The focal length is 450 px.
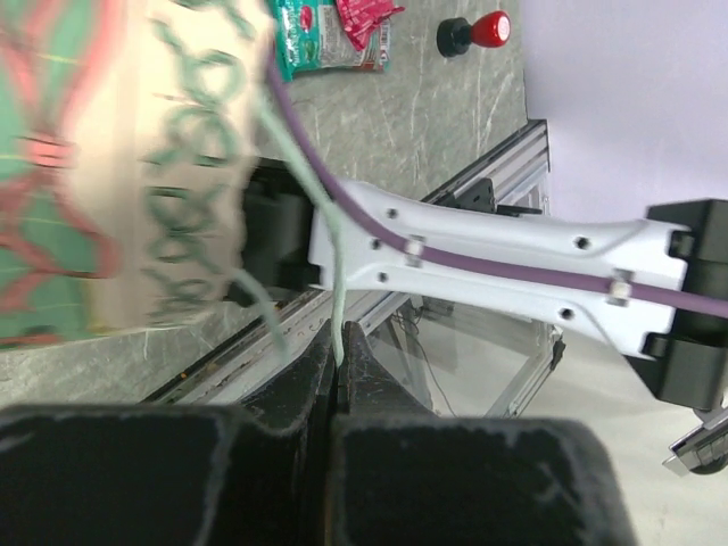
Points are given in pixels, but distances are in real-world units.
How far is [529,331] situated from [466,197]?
1.664 ft

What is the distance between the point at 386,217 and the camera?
0.233 metres

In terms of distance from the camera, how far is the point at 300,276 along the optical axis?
25.0cm

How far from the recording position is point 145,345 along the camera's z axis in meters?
0.354

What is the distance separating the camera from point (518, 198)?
28.60 inches

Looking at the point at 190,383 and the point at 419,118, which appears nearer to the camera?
the point at 190,383

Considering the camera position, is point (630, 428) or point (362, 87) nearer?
point (362, 87)

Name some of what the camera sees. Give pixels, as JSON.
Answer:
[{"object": "thin white string handle", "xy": [339, 308]}]

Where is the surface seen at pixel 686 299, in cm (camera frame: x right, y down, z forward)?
(14.0, 1.0, 19.0)

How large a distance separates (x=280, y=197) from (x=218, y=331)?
0.197 m

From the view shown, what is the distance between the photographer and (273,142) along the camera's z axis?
39.4 centimetres

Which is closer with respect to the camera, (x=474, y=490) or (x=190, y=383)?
(x=474, y=490)

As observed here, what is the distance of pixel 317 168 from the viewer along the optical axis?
24.3cm

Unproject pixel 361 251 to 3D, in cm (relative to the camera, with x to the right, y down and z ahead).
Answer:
(-0.1, -1.3, 23.9)

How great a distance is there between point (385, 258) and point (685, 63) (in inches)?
23.33

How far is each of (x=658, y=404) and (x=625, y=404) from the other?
0.283 feet

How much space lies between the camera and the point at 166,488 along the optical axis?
32 mm

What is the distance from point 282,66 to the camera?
1.181 ft
